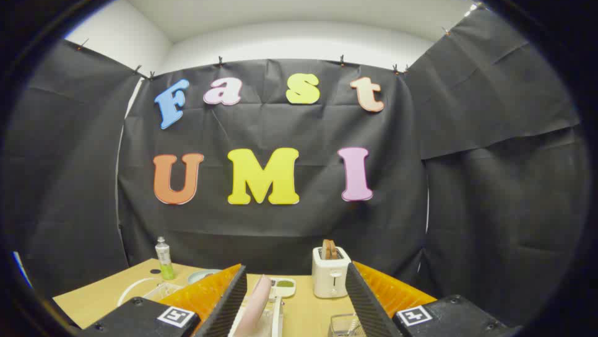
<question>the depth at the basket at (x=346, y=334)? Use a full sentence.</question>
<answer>The basket at (x=346, y=334) is at a depth of 27.3 centimeters.</answer>
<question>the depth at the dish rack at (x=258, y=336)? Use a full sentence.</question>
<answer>The dish rack at (x=258, y=336) is at a depth of 29.3 centimeters.</answer>
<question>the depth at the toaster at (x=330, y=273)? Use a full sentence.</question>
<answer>The toaster at (x=330, y=273) is at a depth of 55.2 centimeters.</answer>
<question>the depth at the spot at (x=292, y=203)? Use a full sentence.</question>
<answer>The spot at (x=292, y=203) is at a depth of 92.3 centimeters.</answer>
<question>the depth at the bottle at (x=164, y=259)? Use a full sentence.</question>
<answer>The bottle at (x=164, y=259) is at a depth of 56.8 centimeters.</answer>
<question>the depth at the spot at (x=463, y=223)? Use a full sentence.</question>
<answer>The spot at (x=463, y=223) is at a depth of 61.5 centimeters.</answer>
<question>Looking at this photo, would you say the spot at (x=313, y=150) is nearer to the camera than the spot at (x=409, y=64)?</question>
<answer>Yes.</answer>
